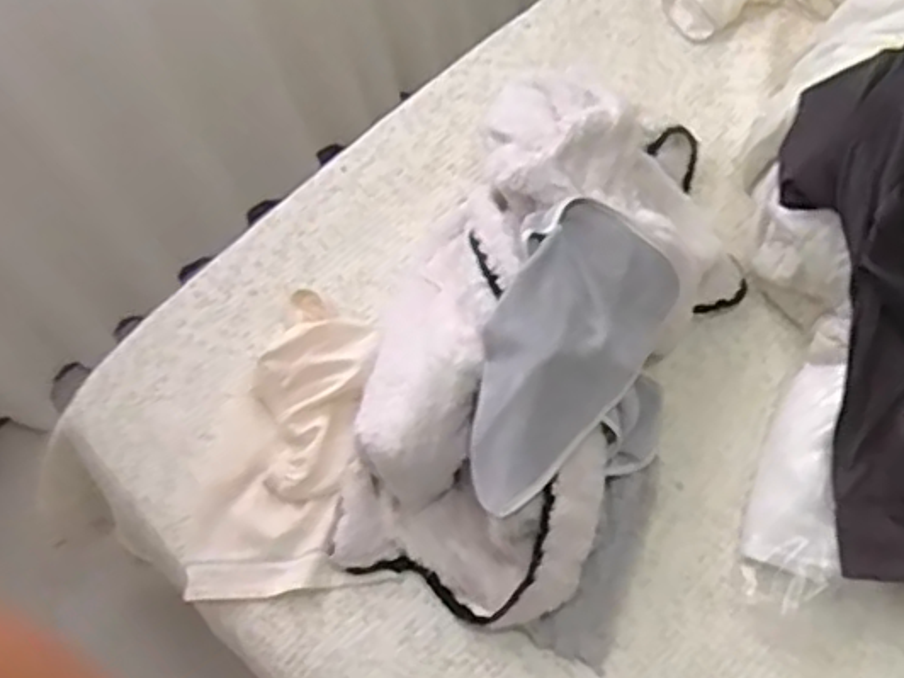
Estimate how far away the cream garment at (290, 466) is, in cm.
99.6
